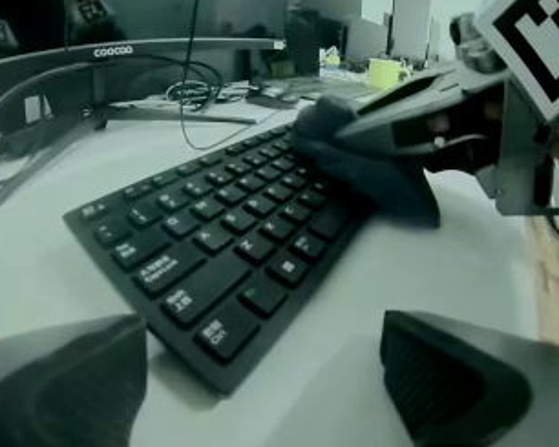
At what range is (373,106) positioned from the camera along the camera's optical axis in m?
0.213

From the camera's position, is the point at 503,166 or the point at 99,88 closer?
the point at 503,166

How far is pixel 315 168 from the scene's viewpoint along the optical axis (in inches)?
8.16

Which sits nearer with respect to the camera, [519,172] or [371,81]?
[519,172]

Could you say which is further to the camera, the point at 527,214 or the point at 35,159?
the point at 35,159

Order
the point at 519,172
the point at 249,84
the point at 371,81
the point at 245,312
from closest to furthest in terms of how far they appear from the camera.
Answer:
the point at 245,312 < the point at 519,172 < the point at 249,84 < the point at 371,81

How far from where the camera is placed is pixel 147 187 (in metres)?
0.133

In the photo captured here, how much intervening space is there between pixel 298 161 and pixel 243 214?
0.083 m

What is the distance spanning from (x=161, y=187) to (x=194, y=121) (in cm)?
24.8

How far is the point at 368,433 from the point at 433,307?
0.239 feet

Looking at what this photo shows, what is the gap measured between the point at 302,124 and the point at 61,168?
0.244m

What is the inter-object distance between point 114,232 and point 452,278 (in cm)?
17.9

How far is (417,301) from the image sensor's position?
13.5 centimetres

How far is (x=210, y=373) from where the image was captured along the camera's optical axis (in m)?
0.094

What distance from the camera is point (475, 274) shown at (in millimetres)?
151

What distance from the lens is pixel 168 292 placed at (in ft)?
0.329

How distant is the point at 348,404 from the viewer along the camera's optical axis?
0.097 metres

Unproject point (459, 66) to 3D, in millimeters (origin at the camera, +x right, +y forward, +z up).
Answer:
(122, 147, 101)

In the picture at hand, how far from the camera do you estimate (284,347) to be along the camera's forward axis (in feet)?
0.380

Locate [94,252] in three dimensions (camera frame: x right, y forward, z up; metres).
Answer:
(-0.078, 0.103, -0.014)

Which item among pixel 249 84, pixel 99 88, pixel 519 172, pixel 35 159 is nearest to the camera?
pixel 519 172

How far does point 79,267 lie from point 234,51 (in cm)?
59.6

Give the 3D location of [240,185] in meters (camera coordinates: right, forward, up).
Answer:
(-0.025, 0.172, 0.024)
